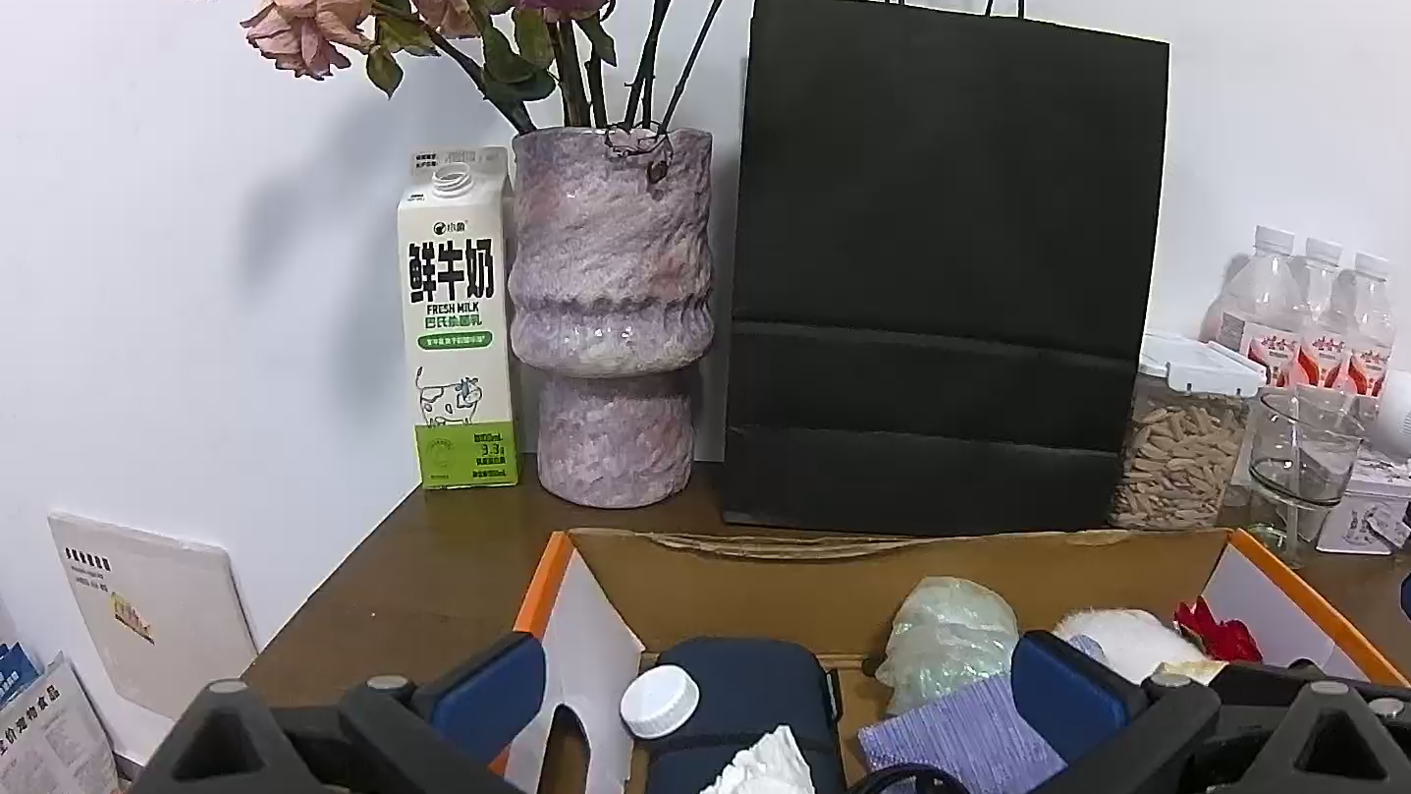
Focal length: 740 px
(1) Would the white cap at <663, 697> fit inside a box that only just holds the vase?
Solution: Yes
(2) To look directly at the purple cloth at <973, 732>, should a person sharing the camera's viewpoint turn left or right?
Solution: Right
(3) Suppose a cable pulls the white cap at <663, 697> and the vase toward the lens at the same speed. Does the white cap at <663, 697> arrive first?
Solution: Yes
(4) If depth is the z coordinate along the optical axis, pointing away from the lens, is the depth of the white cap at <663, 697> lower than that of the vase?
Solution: Yes
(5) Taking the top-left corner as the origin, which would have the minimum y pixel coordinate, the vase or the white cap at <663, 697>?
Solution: The vase
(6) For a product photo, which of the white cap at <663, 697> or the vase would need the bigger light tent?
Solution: The vase
